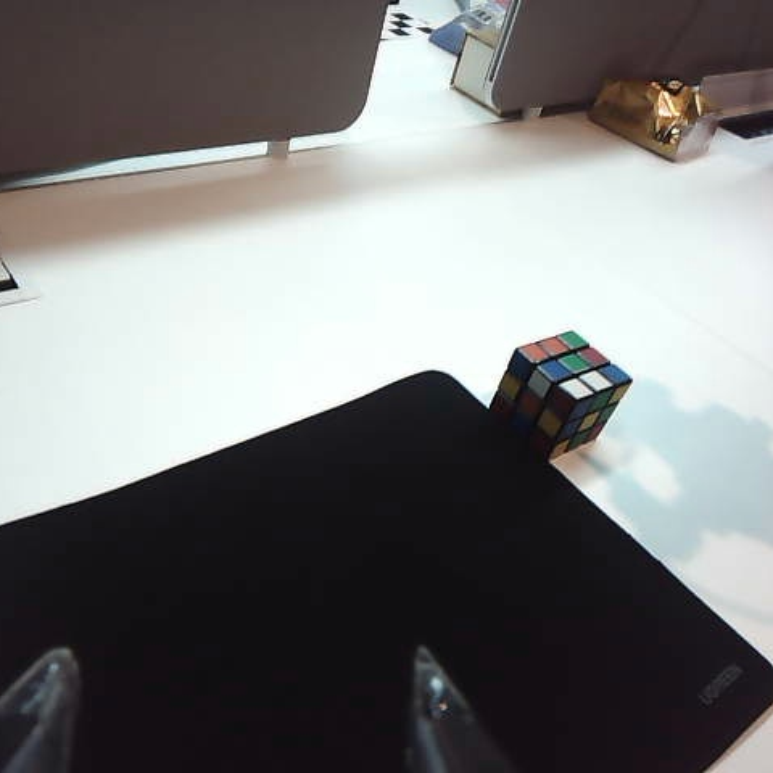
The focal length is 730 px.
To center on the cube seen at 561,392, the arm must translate right.
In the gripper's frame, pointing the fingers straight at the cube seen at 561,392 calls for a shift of 16.5 cm to the right and 14.9 cm down.
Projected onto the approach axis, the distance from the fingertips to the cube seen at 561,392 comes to 34.5 cm.
